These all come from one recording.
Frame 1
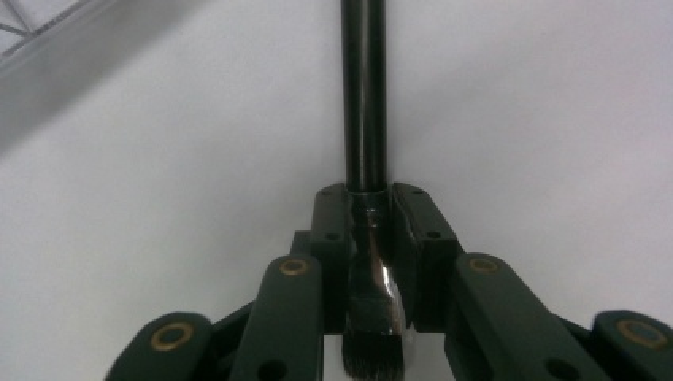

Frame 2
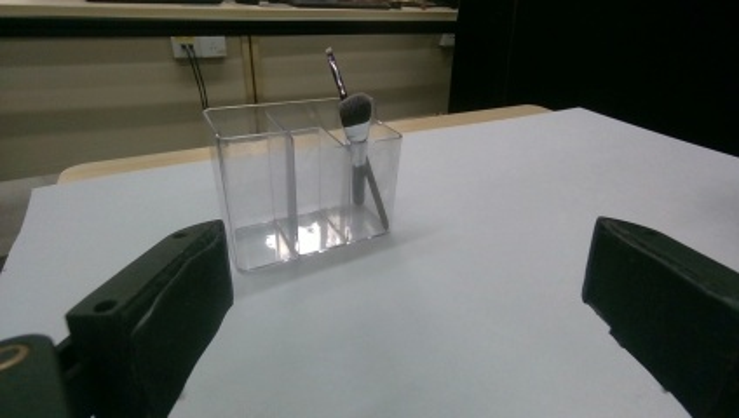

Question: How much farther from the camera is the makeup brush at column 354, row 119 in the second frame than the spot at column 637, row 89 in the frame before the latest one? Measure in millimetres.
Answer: 135 millimeters

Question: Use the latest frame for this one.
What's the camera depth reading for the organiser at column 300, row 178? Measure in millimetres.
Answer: ~250 millimeters

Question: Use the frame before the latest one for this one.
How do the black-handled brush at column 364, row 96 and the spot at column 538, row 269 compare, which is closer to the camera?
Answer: the black-handled brush at column 364, row 96

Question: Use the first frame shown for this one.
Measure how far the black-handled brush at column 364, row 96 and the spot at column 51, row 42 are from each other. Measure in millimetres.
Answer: ~88 millimeters

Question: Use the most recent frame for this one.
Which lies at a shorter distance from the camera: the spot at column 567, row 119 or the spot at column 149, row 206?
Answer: the spot at column 149, row 206

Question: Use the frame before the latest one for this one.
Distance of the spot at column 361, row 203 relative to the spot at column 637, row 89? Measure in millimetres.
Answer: ~95 millimeters

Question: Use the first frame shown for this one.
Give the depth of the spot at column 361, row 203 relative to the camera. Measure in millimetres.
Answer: ~83 millimeters

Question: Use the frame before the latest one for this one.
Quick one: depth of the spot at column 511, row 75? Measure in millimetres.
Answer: ~102 millimeters

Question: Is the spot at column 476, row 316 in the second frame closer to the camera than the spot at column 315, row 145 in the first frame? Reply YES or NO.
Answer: NO

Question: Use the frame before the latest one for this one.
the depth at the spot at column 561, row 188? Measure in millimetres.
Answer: ~109 millimeters

